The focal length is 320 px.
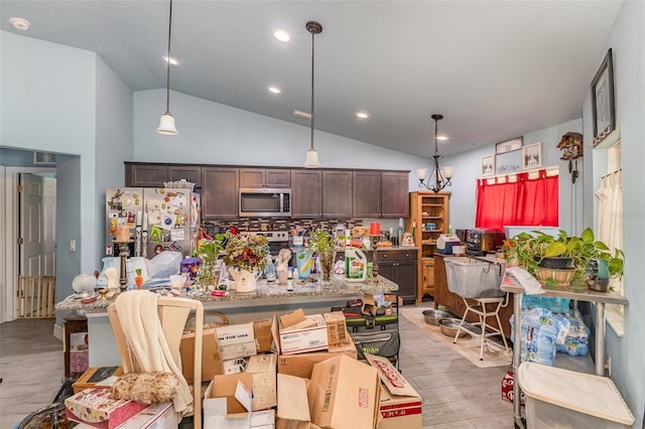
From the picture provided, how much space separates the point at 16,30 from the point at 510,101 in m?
5.26

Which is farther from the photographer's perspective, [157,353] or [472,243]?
[472,243]

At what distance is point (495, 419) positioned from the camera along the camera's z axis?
228 cm

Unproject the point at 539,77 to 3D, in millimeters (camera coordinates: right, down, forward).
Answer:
(1899, -1203, 2775)

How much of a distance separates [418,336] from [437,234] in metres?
2.43

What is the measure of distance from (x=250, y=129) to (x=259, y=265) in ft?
12.5

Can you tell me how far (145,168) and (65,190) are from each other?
3.63 feet

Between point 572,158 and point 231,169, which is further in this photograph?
point 231,169

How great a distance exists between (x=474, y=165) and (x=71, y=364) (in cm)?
580

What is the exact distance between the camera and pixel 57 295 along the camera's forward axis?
3857 millimetres

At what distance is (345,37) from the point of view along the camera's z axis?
272 centimetres

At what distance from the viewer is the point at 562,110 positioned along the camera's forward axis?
3.39 meters

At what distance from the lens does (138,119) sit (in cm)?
503

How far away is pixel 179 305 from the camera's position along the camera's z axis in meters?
1.58

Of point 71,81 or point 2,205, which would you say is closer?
point 71,81

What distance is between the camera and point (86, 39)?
350cm

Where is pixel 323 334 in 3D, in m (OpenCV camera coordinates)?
(0.00, 0.74, 1.95)

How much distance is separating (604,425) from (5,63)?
5644mm

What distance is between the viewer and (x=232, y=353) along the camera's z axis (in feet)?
6.48

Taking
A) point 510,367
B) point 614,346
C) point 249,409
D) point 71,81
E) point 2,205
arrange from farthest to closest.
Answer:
point 2,205, point 71,81, point 510,367, point 614,346, point 249,409

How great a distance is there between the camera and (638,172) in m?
1.59

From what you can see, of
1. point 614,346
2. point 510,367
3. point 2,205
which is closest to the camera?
point 614,346

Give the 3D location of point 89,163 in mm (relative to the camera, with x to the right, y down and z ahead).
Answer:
(-2736, -597, 3723)
